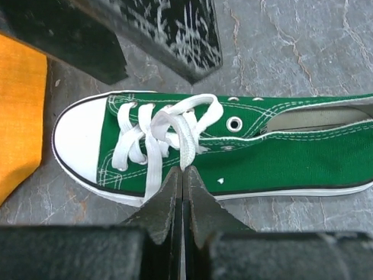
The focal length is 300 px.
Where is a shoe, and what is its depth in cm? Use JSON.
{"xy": [305, 154], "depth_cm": 18.7}
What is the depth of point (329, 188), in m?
0.192
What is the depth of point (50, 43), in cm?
11.9
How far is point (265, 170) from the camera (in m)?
0.196
